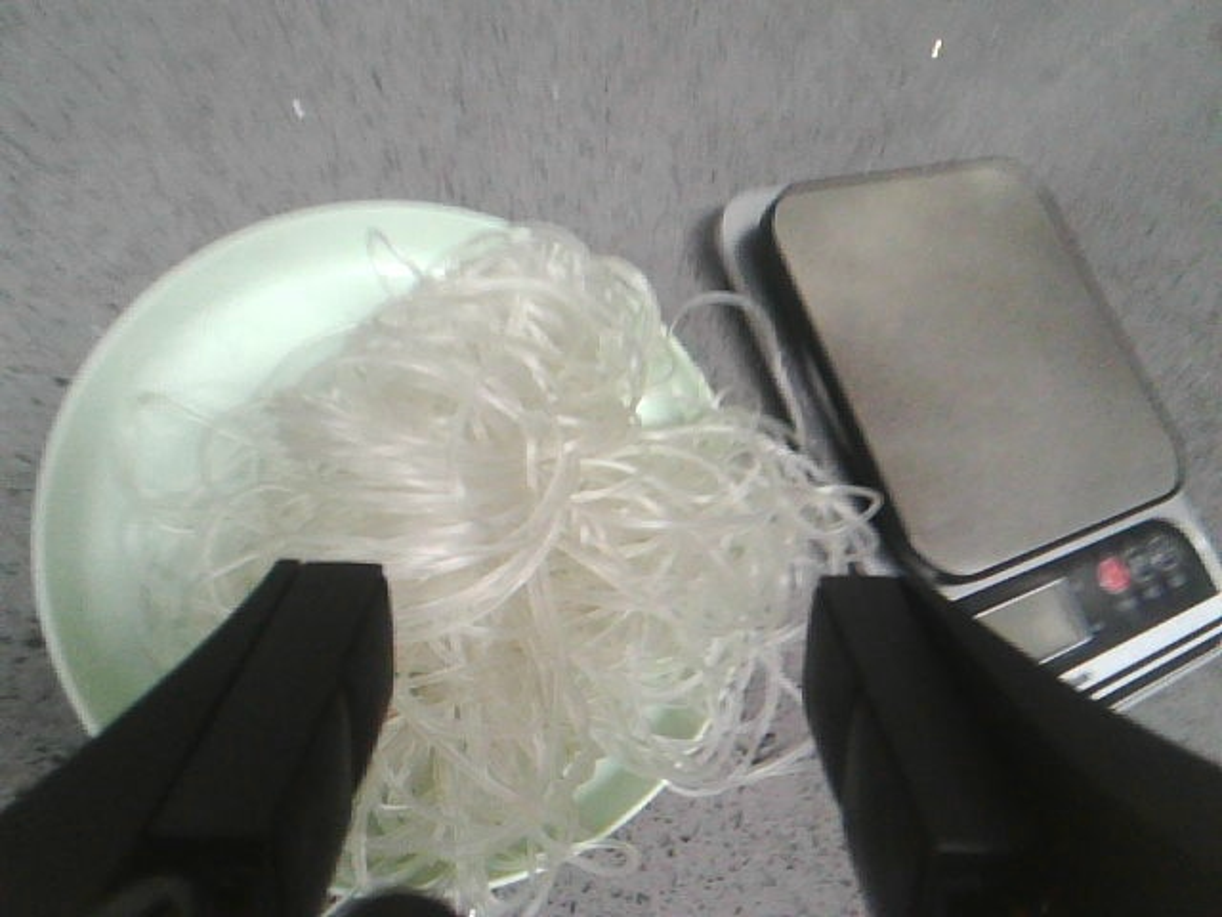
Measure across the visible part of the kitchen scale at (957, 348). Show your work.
True size: about 19.8 cm
Edge pixels: (855, 178), (1155, 688)
Size in pixels = sqrt((1155 - 855)^2 + (688 - 178)^2) = 592 px
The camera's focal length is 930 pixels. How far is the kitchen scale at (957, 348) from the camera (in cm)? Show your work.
Depth = focal length * true size / size in pixels = 930 * 19.8 / 592 = 31.1 cm
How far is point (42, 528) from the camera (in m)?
0.212
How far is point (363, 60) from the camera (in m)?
0.317
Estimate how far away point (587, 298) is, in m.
0.290
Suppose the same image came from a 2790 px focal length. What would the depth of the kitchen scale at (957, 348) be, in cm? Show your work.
Depth = focal length * true size / size in pixels = 2790 * 19.8 / 592 = 93.3 cm
